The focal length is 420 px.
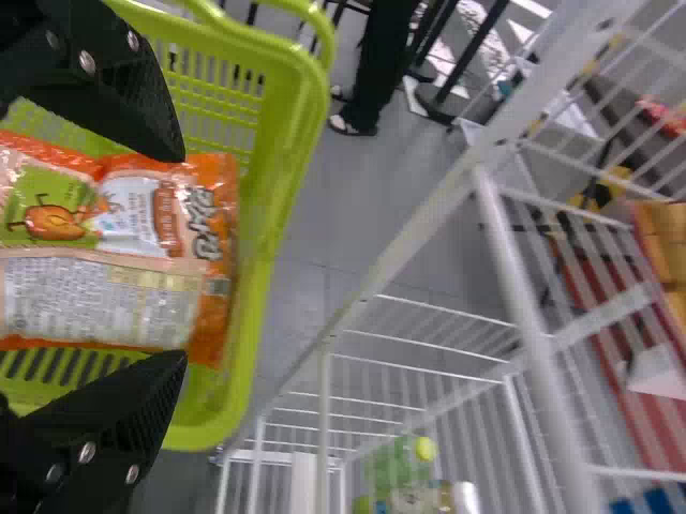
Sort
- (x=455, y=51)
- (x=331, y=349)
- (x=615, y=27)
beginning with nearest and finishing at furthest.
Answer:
(x=615, y=27), (x=331, y=349), (x=455, y=51)

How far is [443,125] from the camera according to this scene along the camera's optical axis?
2.426 metres

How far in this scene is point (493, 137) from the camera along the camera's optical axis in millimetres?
255

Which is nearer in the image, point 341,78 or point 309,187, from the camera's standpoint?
point 309,187

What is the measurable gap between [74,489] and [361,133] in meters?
1.998

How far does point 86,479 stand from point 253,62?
367 mm

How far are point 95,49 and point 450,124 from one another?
2552 mm

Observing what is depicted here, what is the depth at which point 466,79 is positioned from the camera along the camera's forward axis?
9.775ft

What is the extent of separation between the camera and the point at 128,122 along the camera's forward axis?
13.5 cm

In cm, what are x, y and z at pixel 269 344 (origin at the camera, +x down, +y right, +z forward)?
(25.7, -22.3, 120.5)

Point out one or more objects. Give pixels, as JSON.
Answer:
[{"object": "basket", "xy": [281, 161]}, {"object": "orange snack bag", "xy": [130, 225]}]

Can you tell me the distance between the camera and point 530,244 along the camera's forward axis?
2.039 meters

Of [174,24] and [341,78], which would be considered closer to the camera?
[174,24]

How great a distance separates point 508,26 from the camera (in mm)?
4294

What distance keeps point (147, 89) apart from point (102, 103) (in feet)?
0.061

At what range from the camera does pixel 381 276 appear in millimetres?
368

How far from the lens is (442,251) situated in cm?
175.0

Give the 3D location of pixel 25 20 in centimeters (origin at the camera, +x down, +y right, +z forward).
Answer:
(-5.4, -7.4, 9.6)
